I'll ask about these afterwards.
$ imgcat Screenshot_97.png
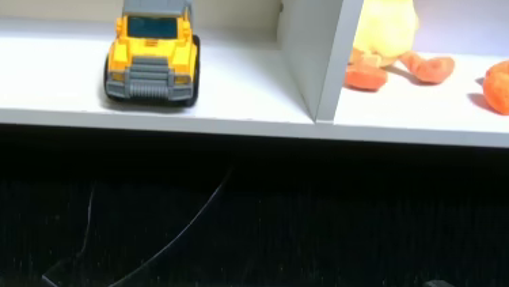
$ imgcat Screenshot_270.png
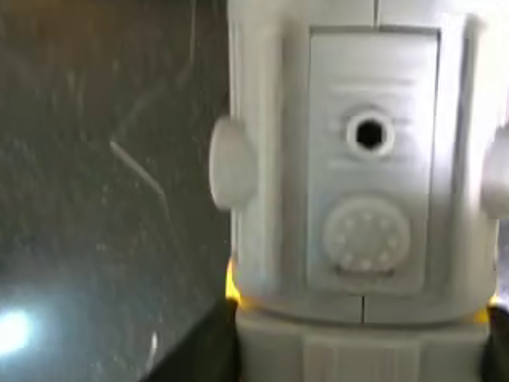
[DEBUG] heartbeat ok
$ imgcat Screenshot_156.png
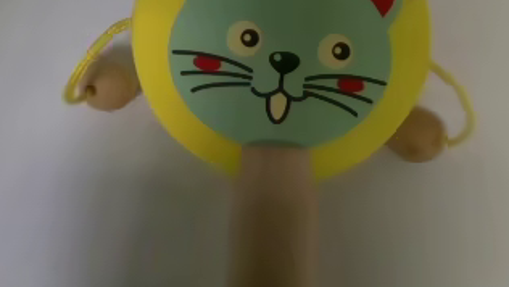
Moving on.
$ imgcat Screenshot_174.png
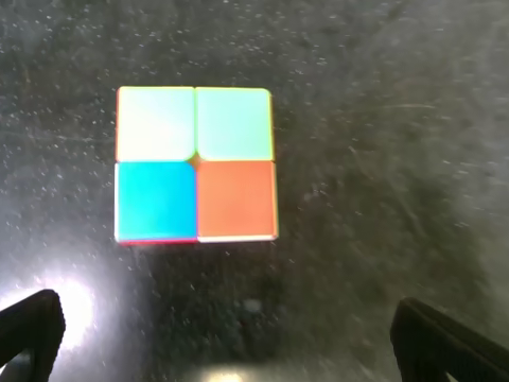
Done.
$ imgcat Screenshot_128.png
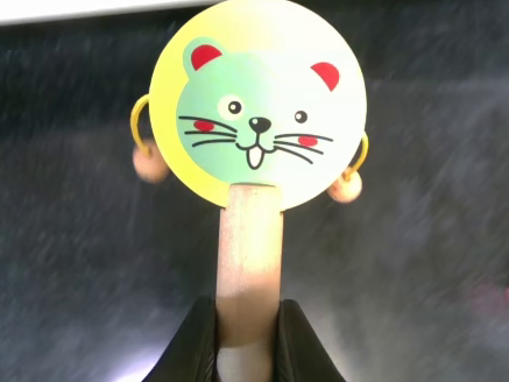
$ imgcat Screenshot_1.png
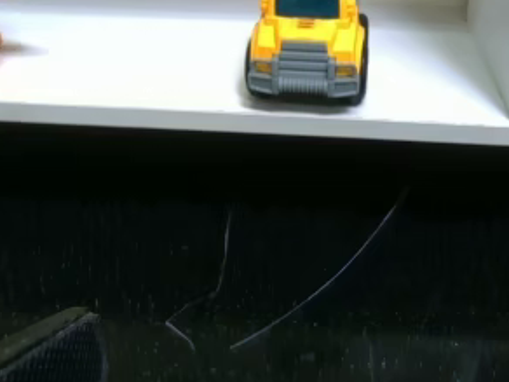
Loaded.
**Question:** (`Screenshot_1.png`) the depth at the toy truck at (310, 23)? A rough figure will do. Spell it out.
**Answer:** Eleven inches

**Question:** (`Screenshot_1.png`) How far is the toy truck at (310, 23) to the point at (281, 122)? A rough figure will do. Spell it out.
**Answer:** Two inches

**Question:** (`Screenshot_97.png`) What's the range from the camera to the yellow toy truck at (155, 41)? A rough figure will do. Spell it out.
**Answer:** Eleven inches

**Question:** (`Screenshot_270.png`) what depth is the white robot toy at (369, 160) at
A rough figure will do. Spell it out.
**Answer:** Three inches

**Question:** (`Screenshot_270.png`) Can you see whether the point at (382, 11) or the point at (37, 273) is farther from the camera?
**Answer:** The point at (37, 273)

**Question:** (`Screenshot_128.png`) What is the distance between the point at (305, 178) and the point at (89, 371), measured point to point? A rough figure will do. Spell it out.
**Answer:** Eight inches

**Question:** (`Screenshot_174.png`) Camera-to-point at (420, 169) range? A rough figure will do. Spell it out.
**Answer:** Seven inches

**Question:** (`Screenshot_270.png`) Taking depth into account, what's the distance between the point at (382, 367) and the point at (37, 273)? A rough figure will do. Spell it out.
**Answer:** Five inches

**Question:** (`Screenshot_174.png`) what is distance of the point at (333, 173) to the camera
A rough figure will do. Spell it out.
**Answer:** Seven inches

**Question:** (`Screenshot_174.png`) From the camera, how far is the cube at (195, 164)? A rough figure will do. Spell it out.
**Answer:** Four inches

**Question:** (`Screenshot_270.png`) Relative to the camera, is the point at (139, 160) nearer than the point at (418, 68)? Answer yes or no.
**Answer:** No

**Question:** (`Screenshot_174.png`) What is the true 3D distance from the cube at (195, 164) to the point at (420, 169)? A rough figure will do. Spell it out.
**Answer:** Five inches

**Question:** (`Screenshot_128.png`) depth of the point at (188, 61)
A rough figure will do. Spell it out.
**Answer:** Three inches

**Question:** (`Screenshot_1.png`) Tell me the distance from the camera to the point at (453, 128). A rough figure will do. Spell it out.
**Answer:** Eleven inches

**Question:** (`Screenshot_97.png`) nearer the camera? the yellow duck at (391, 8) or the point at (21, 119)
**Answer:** The point at (21, 119)

